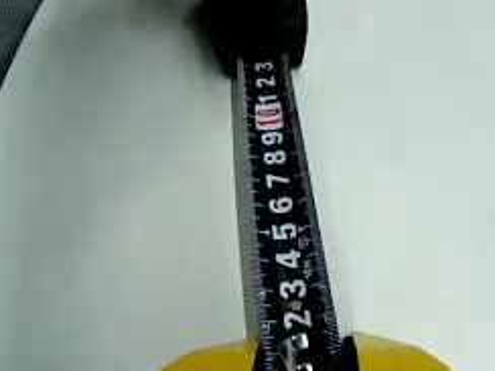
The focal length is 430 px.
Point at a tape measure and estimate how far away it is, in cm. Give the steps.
Location: (287, 274)
Opposite edges: (248, 231), (316, 219)
Span in the image = √((316 - 248)² + (231 - 219)²) = 69 px
True span ≈ 2.3 cm
Distance = focal length × true span / span in the image = 430 × 2.3 / 69 = 14.3 cm
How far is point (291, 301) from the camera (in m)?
0.126
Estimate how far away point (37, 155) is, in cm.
17.7
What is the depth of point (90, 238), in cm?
15.0
